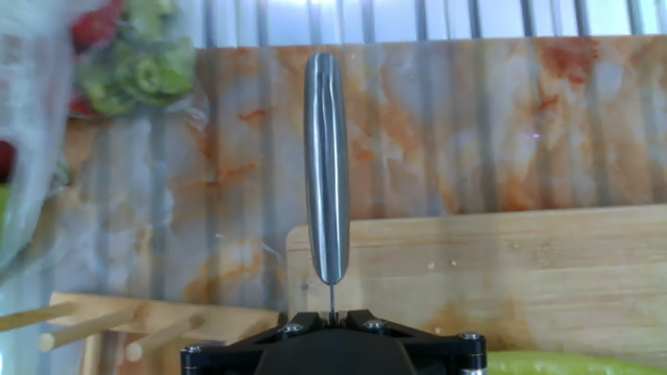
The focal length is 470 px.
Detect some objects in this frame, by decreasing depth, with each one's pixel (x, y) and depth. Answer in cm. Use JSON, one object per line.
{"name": "clear plastic bag", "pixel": [132, 55], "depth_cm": 33.1}
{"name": "wooden rack", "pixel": [85, 317], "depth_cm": 32.4}
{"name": "wooden cutting board", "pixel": [584, 281], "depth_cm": 31.5}
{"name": "clear plastic bag", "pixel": [36, 54], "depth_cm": 25.9}

